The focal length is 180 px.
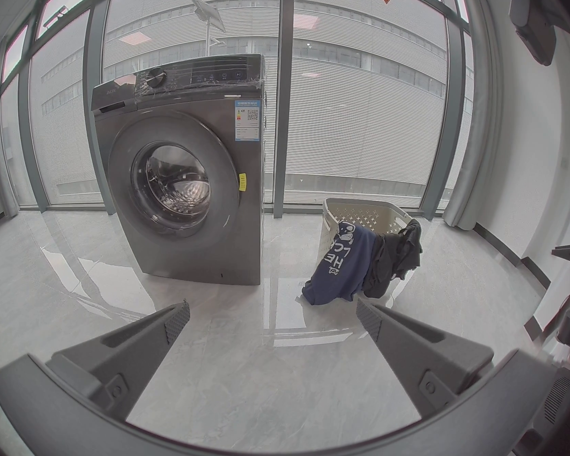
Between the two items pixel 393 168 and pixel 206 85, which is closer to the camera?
pixel 206 85

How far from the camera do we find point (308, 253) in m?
1.01

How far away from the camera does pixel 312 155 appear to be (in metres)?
1.25

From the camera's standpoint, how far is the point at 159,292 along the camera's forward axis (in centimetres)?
66.3

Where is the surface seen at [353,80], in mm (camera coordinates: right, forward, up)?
(508, 971, 1017)

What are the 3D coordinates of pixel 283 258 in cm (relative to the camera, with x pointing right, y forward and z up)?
(-0.9, 95.3, -16.4)

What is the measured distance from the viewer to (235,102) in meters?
0.38

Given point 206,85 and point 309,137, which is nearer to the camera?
point 206,85

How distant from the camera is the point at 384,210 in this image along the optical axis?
2.704 ft

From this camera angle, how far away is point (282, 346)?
559mm

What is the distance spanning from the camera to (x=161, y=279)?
0.72 metres

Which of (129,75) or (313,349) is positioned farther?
(313,349)

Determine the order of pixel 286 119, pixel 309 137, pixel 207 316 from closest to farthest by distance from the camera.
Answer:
pixel 207 316 → pixel 286 119 → pixel 309 137

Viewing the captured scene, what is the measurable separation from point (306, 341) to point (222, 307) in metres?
0.35

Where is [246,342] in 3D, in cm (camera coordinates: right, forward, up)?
(-12.9, 55.9, -40.5)

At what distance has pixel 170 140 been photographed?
1.325 feet

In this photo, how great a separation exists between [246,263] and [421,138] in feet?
5.59

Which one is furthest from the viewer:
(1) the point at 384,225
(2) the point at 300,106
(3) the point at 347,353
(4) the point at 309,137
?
(4) the point at 309,137

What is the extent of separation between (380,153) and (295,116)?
0.75 m

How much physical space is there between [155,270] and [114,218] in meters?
0.96

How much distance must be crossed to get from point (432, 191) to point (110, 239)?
2693 mm

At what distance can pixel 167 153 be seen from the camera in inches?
18.05

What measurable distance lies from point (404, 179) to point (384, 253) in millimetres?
1215
